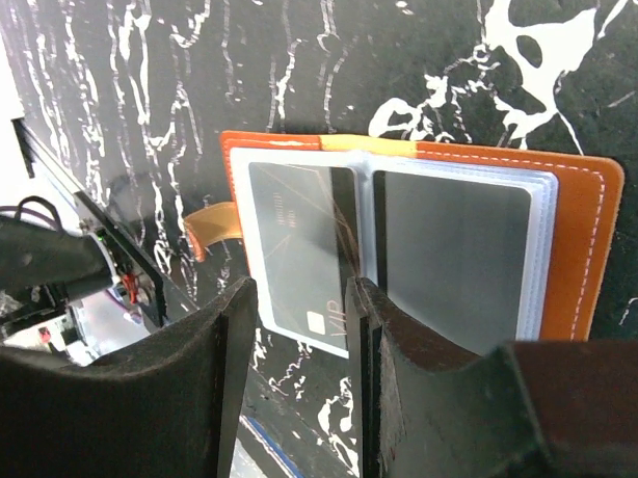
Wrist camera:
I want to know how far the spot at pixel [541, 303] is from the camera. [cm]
Looks like 11.7cm.
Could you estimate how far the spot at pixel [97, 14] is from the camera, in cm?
I'd estimate 28.1cm.
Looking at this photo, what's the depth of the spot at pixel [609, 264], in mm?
Its depth is about 109mm.
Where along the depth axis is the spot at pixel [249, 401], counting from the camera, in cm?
32.6cm.
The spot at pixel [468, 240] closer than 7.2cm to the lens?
No
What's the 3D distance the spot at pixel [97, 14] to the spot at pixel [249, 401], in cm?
Approximately 30.5cm.
